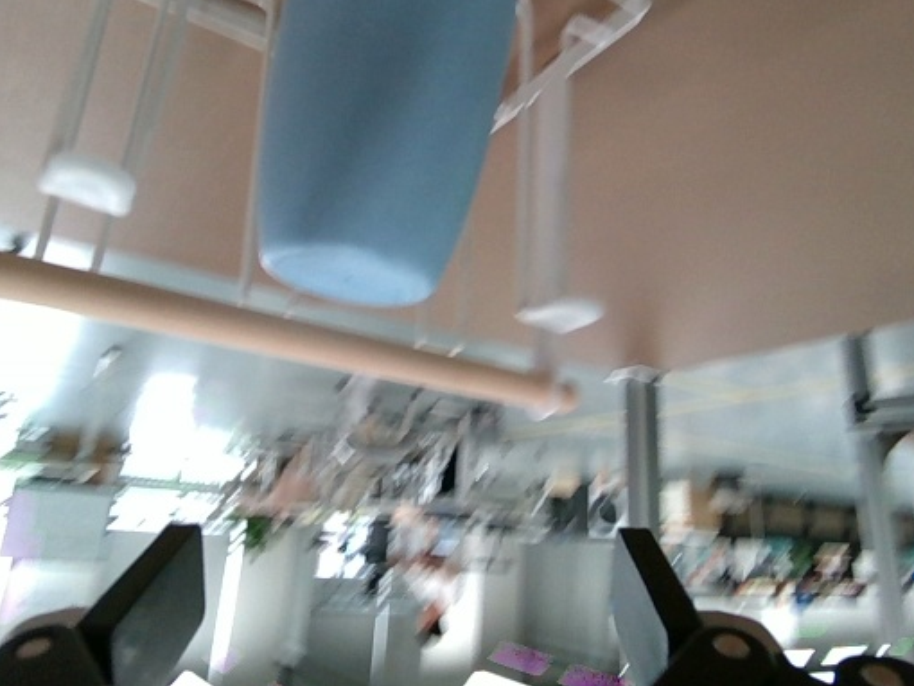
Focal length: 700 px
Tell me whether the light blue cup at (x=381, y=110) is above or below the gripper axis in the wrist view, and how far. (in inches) 4.2 inches up.
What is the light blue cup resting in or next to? a white wire rack
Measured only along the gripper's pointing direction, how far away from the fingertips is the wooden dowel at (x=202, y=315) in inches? 2.2 inches.
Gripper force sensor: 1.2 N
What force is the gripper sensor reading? 1.2 N
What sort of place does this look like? a busy indoor workspace
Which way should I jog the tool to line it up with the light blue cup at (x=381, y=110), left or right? Easy: left.
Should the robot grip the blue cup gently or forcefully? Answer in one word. Gently
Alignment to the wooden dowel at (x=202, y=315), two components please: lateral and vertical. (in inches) Move 2.7 inches left and 1.8 inches up to align with the wooden dowel at (x=202, y=315).
